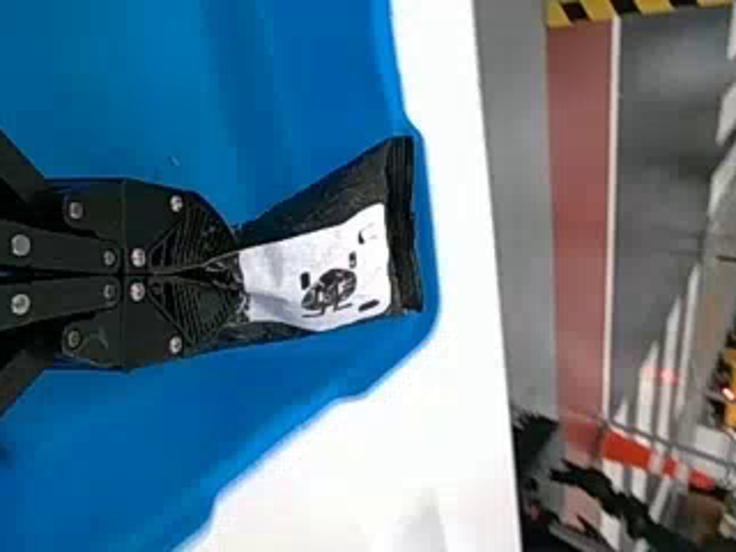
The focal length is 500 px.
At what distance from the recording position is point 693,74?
4.160m

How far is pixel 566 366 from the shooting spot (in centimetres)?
295.0

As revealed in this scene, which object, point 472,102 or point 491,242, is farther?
point 491,242

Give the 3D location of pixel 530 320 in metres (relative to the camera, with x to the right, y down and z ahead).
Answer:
(0.798, 0.221, 2.405)

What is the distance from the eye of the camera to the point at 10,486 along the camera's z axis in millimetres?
195

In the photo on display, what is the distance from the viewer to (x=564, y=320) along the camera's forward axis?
2.802 metres

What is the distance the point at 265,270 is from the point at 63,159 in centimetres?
10.8

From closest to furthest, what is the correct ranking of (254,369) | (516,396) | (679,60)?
(254,369) → (516,396) → (679,60)

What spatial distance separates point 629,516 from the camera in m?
1.649

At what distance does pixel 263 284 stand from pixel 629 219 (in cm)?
378.3

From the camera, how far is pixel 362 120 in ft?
0.838

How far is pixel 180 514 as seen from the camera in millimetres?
201

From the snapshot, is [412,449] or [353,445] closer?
[353,445]

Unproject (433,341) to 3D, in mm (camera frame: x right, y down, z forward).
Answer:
(58, 58, 437)

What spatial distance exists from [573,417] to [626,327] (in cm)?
109.7

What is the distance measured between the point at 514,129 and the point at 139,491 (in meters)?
2.027

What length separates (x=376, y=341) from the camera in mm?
279

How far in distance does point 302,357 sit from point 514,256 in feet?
6.644

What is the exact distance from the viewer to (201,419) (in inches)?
9.33

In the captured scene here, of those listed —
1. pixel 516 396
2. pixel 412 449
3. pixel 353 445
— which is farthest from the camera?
pixel 516 396

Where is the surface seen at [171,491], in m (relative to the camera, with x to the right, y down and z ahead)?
(-0.080, 0.088, 0.207)

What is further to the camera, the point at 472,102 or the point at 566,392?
the point at 566,392

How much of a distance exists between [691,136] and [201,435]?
541.4cm
